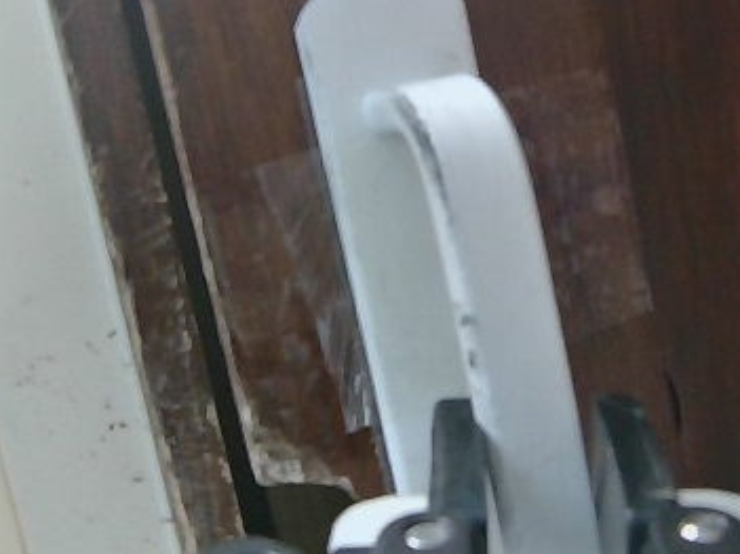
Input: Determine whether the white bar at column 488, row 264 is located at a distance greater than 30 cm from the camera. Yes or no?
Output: No.
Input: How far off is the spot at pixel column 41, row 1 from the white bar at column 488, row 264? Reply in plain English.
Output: Measured point to point, the white bar at column 488, row 264 and the spot at pixel column 41, row 1 are 11.1 cm apart.
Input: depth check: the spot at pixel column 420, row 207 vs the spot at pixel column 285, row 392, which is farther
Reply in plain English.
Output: Of the two, the spot at pixel column 420, row 207 and the spot at pixel column 285, row 392, the farther is the spot at pixel column 285, row 392.
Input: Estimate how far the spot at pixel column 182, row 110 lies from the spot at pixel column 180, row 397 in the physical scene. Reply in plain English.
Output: Taking depth into account, the spot at pixel column 180, row 397 and the spot at pixel column 182, row 110 are 5.8 cm apart.
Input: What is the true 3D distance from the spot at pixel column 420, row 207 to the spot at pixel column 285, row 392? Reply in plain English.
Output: Going straight from the spot at pixel column 420, row 207 to the spot at pixel column 285, row 392 covers 5.8 cm.
